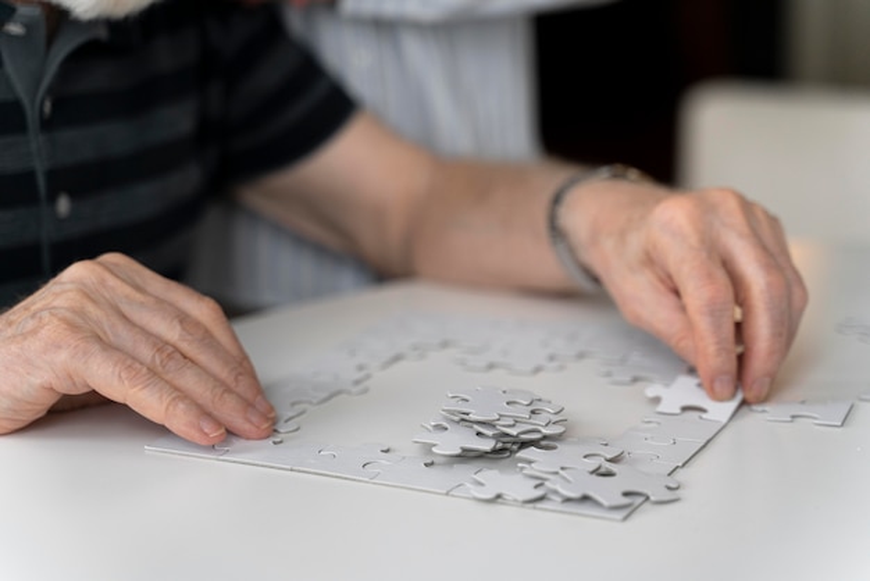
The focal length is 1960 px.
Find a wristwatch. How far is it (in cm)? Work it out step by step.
Pixel: (559, 231)
Edges: (564, 268), (605, 166)
Size in the image = sqrt((605 - 564)**2 + (268 - 166)**2) = 110 px
True size ~ 4.8 cm
Depth = focal length * true size / size in the image = 1960 * 4.8 / 110 = 85.5 cm
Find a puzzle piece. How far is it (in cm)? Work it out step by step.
Pixel: (614, 485)
Edges: (546, 483), (678, 487)
Size in the image = sqrt((678 - 546)**2 + (487 - 483)**2) = 132 px
True size ~ 4.0 cm
Depth = focal length * true size / size in the image = 1960 * 4.0 / 132 = 59.4 cm
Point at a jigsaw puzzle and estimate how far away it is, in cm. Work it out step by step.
Pixel: (494, 419)
Edges: (148, 448), (727, 419)
Size in the image = sqrt((727 - 148)**2 + (448 - 419)**2) = 580 px
True size ~ 18.9 cm
Depth = focal length * true size / size in the image = 1960 * 18.9 / 580 = 63.9 cm
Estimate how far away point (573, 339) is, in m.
0.78
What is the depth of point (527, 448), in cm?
62.4
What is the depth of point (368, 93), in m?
1.00
